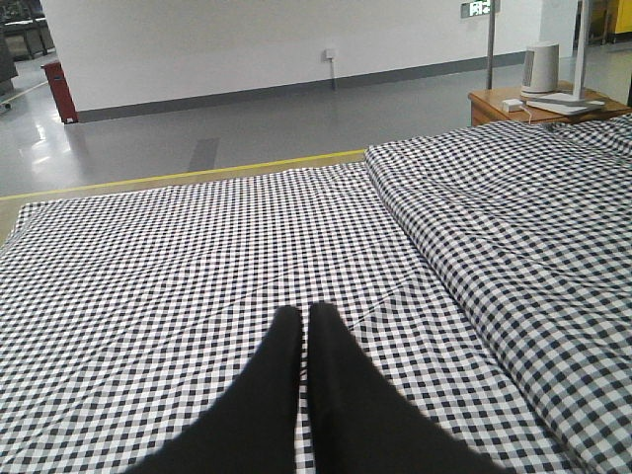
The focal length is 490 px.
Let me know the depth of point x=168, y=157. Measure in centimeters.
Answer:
325 cm.
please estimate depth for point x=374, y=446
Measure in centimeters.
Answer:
6 cm.
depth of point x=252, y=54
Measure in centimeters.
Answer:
421 cm.
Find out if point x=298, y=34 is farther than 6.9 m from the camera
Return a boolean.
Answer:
False
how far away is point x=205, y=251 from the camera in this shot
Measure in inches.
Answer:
43 in.
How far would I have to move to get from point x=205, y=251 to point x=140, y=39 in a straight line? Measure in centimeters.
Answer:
354 cm.
